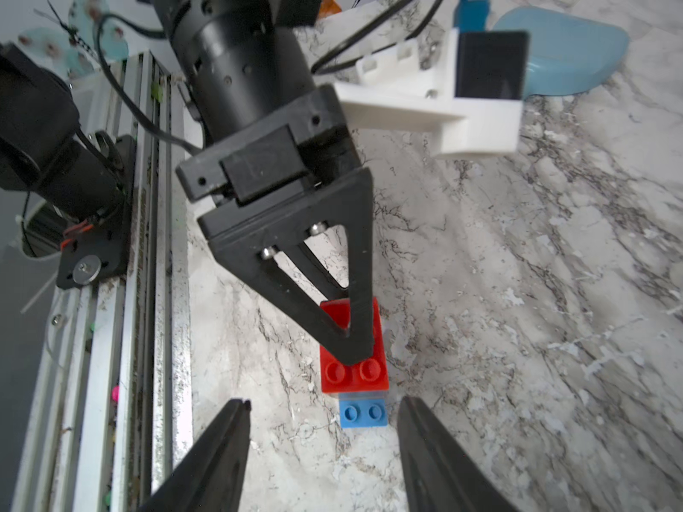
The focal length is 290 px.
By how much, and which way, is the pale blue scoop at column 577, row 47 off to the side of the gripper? About 282 mm to the right.
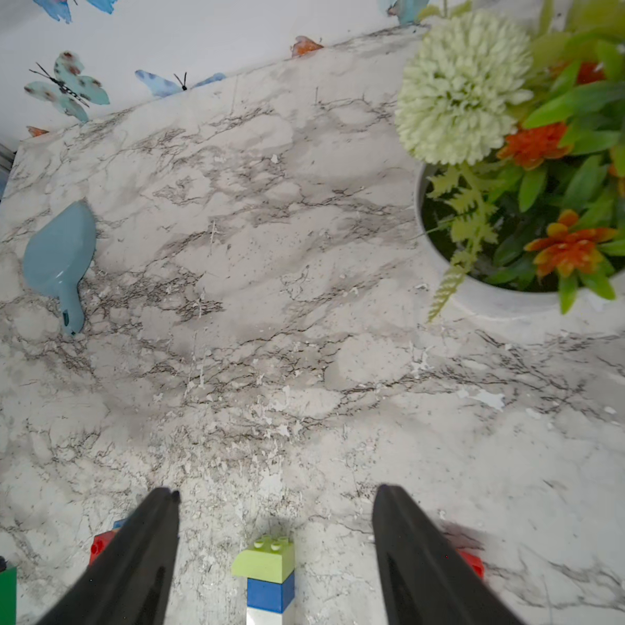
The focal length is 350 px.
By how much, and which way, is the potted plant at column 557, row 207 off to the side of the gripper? About 152 mm to the right.
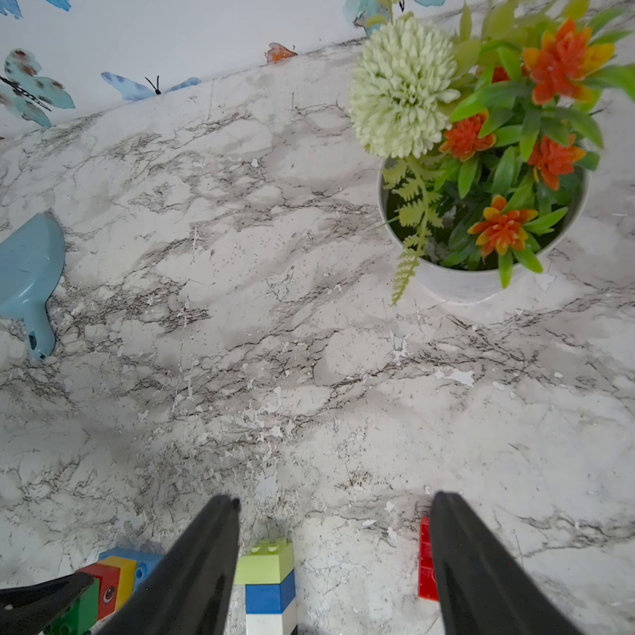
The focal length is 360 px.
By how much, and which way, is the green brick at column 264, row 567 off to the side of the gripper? About 51 mm to the left.
